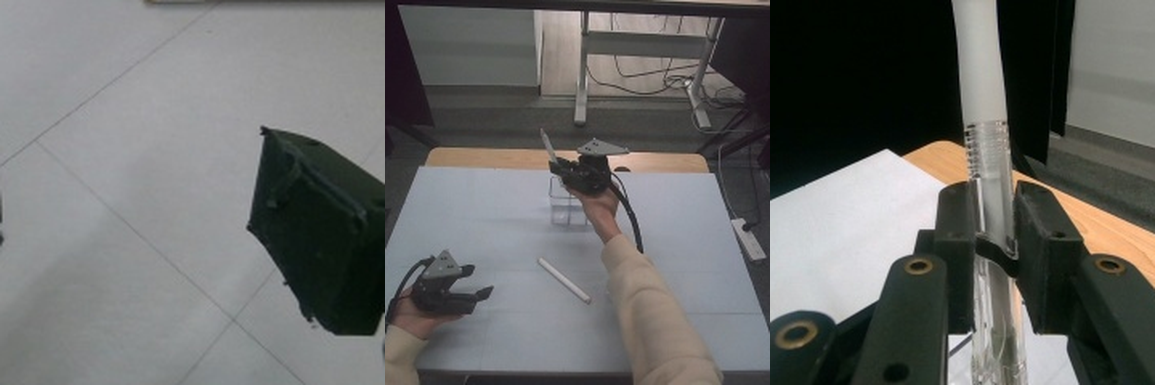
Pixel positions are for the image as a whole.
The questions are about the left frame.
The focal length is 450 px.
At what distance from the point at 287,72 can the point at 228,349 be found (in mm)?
120

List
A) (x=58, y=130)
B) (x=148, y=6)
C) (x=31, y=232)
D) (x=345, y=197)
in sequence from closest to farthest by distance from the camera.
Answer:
(x=345, y=197) < (x=31, y=232) < (x=58, y=130) < (x=148, y=6)

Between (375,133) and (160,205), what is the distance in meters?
0.10

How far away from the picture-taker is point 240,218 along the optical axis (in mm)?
162

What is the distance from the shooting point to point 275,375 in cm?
13.8

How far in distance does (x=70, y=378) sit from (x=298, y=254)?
73 millimetres

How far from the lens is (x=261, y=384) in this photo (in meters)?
0.14

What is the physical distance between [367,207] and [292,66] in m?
0.13

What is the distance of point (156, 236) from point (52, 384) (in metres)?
0.06

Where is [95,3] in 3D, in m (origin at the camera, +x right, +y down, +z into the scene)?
(-0.044, -0.086, 0.198)

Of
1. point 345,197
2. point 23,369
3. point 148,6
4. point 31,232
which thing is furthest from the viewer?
point 148,6

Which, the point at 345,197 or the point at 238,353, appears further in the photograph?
the point at 238,353

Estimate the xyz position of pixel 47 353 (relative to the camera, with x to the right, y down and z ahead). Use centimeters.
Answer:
(-4.2, 4.7, 12.4)

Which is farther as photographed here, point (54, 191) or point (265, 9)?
point (265, 9)

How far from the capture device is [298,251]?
0.330ft

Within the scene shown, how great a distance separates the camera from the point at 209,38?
202 mm

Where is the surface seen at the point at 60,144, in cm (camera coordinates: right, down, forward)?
(-4.9, -1.8, 15.9)

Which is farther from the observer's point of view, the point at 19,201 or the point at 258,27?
the point at 258,27

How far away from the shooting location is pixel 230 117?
0.18 meters

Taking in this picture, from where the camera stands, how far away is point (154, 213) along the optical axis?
0.508 ft

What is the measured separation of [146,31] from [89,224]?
96 millimetres

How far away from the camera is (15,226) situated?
140 millimetres

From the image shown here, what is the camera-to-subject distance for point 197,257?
0.15 meters
